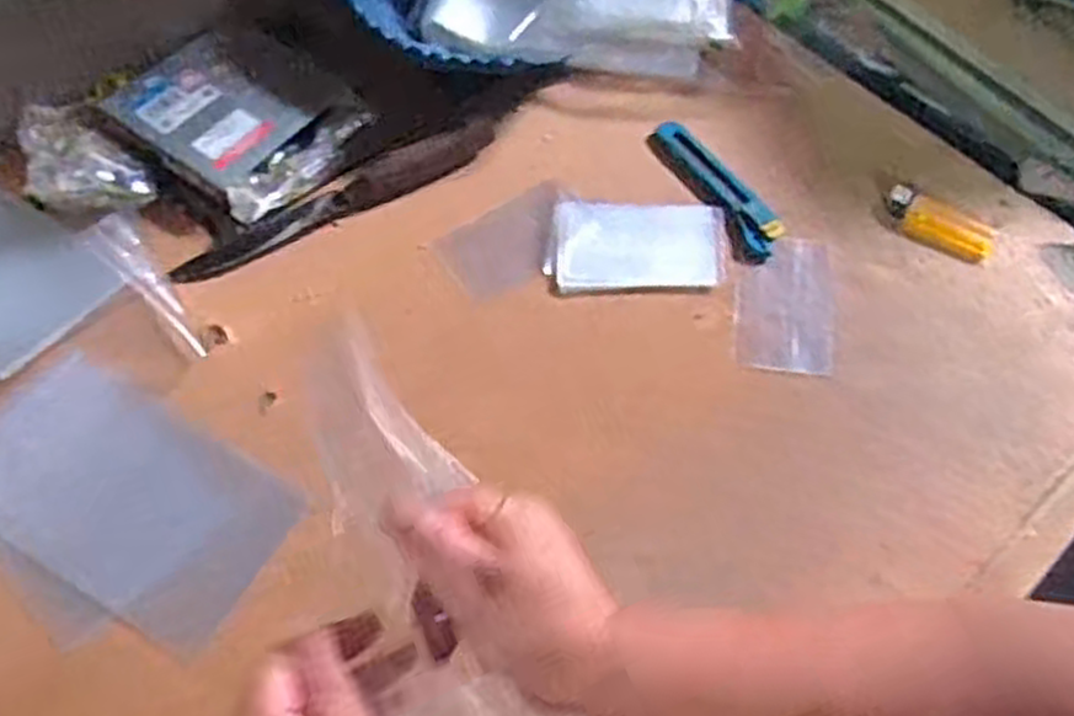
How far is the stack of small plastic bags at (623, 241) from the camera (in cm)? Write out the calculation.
Endpoints: (548, 245), (722, 244)
True size ≈ 12.5 cm
Size in the image = √((722 − 548)² + (245 − 244)²) = 174 px
Focal length ≈ 930 px
Distance from the camera = focal length × true size ÷ size in the image = 930 × 12.5 ÷ 174 = 66.8 cm
